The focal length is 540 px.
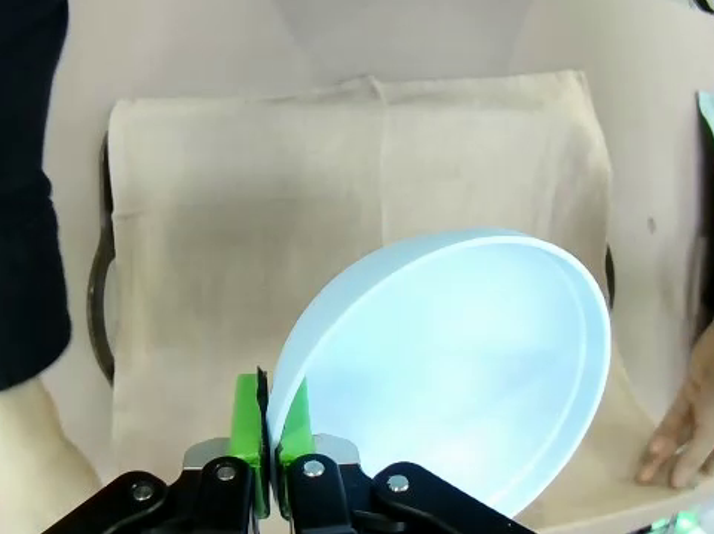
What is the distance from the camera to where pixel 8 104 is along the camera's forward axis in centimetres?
16.2

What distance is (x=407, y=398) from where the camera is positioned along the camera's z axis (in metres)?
0.170

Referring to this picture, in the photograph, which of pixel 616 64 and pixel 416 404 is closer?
pixel 416 404

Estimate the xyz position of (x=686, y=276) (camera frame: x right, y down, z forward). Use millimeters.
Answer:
(350, 11, 499)

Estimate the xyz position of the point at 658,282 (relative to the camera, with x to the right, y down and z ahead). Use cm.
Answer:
(30.6, 1.6, 48.9)

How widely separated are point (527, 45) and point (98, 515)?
1.519ft

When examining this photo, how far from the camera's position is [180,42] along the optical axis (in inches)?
14.46

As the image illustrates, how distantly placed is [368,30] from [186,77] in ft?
0.482

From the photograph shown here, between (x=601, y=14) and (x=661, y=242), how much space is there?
23.0 centimetres

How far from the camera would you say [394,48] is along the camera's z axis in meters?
0.404

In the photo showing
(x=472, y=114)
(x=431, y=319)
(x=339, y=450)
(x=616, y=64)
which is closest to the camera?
(x=339, y=450)

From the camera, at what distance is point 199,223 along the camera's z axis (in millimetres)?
382

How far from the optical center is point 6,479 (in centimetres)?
19.2

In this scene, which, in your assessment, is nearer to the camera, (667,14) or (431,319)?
(431,319)

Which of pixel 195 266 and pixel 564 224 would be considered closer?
pixel 195 266

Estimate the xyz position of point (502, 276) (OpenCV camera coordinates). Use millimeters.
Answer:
(43, 3, 154)

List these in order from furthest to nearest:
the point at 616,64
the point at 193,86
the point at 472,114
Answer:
the point at 616,64 → the point at 472,114 → the point at 193,86

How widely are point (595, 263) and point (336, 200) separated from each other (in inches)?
9.71

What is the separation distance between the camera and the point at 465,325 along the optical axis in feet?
0.534

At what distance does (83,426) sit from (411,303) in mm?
349

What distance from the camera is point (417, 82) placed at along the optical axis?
0.411 meters

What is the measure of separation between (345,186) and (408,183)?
0.050 meters

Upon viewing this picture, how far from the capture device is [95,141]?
1.188ft
